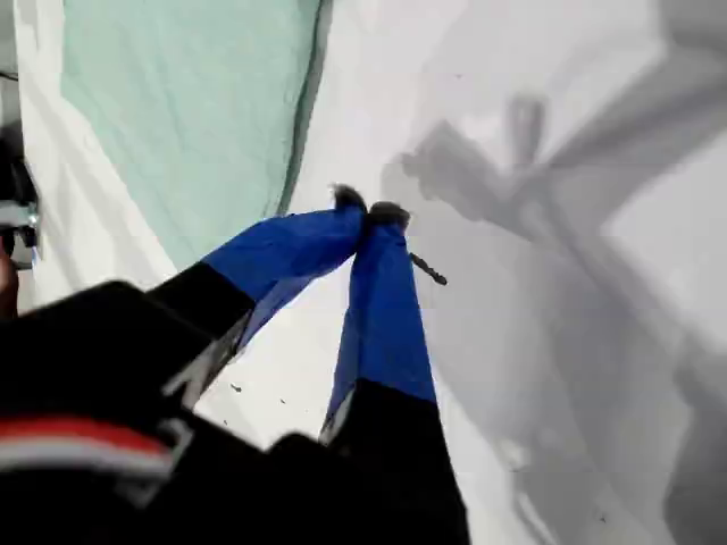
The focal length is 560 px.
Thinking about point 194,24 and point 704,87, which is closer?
point 704,87

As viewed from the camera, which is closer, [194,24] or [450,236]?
[450,236]

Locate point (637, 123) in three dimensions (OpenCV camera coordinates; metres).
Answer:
(0.060, -0.032, 0.121)

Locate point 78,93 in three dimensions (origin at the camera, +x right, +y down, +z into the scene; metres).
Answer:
(-0.195, -0.124, 0.390)

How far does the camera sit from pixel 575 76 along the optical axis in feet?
0.42

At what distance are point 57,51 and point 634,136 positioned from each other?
0.47 m

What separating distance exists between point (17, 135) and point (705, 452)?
72.9 cm

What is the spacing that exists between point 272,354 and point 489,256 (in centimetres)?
15.9

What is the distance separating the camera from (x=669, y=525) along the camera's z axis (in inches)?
5.67

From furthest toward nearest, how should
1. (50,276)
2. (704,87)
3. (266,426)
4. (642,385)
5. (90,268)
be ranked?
(50,276) → (90,268) → (266,426) → (642,385) → (704,87)

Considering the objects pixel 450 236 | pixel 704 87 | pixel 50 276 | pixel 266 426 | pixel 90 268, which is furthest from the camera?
pixel 50 276

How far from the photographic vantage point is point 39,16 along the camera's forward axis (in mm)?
468

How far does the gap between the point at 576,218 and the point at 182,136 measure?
20.2cm

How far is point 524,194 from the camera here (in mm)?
148

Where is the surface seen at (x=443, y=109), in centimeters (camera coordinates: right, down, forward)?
(2.4, -4.7, 16.0)

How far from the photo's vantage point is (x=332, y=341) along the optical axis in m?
0.24

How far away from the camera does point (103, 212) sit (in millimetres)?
468

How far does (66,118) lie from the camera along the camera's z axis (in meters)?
0.48

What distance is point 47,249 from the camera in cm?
67.4

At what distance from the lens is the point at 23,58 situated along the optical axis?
547 millimetres

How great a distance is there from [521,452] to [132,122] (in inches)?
10.72

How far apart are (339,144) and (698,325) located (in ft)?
0.41

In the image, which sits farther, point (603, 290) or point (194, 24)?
point (194, 24)
